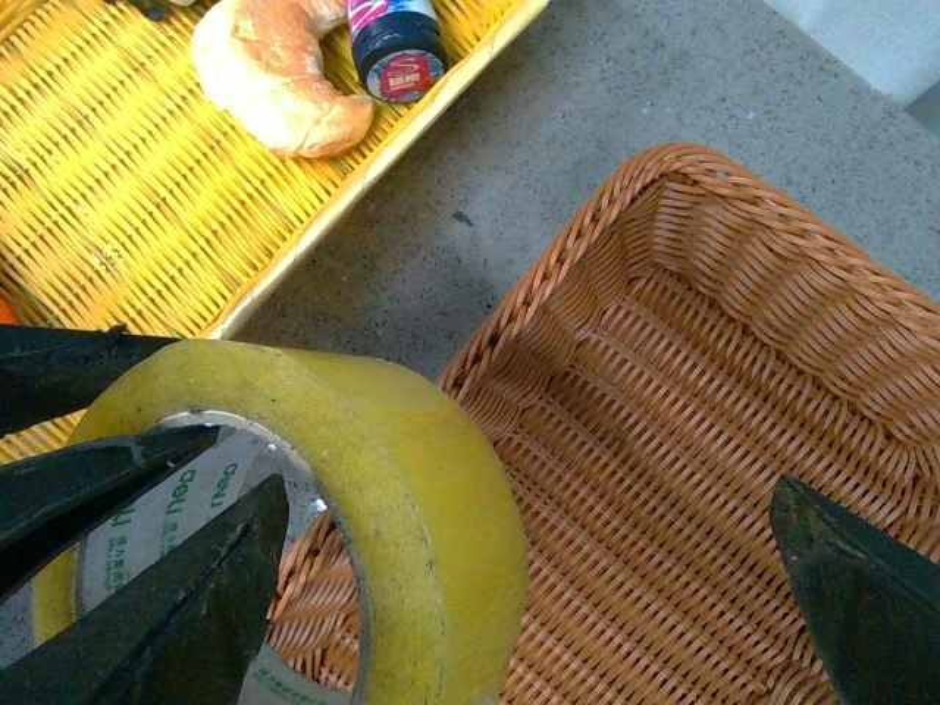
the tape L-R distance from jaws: Left by 1.9 centimeters
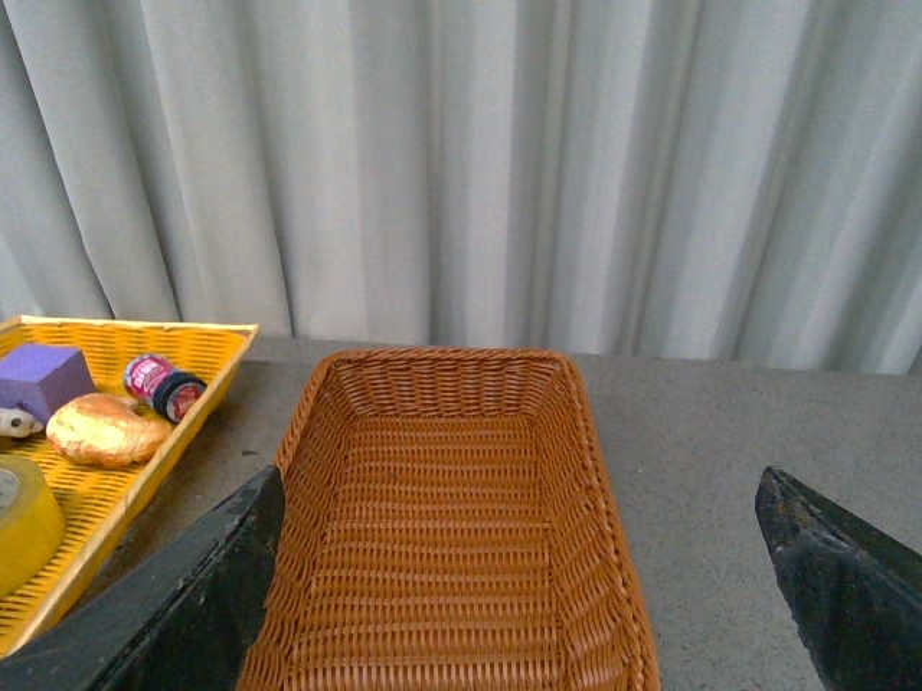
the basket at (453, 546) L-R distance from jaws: Left by 1.5 centimeters
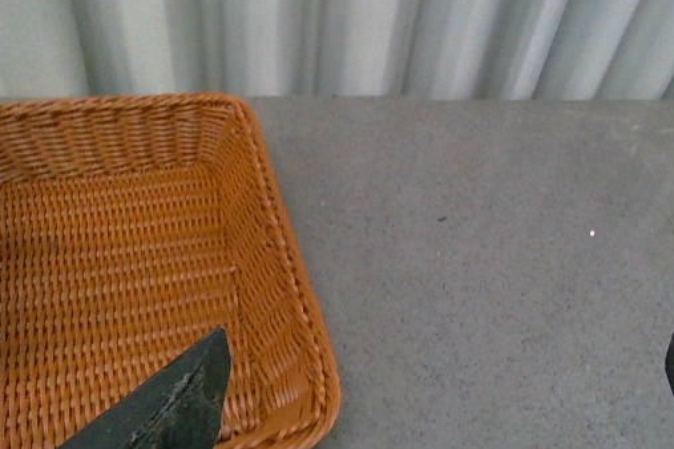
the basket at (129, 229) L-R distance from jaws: Left by 22.0 centimeters
